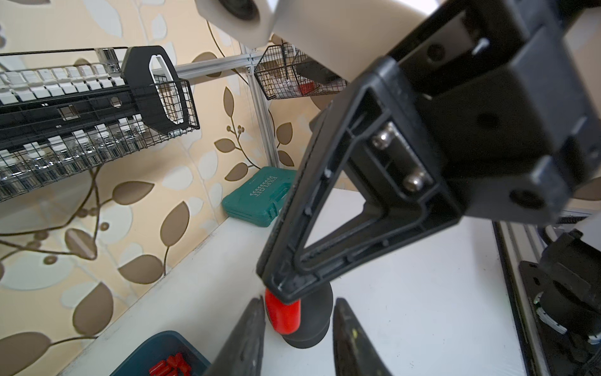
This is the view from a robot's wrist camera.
Is the spot at pixel [103, 326] further back in the scene than the spot at pixel [319, 194]?
(A) Yes (B) No
A
Which object, the spot at pixel [53, 13] or the spot at pixel [153, 161], has more distance to the camera?
(A) the spot at pixel [153, 161] (B) the spot at pixel [53, 13]
A
For the log: distance between the spot at pixel [317, 90] and the spot at pixel [319, 194]?
(A) 38.5 inches (B) 21.4 inches
B
